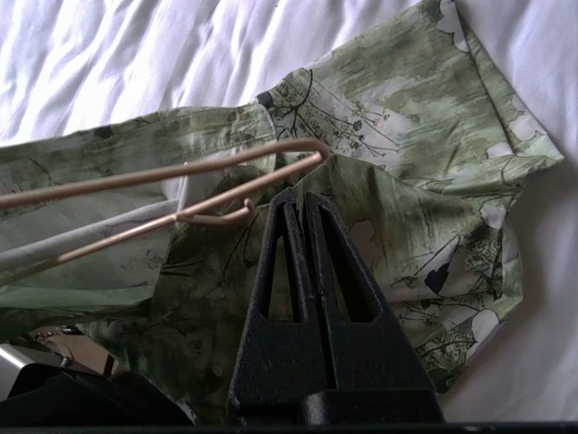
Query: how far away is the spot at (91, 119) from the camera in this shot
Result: Close to 40.3 cm.
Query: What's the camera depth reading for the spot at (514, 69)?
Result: 27.7 cm or so.
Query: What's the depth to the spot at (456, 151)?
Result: Approximately 29.3 cm.
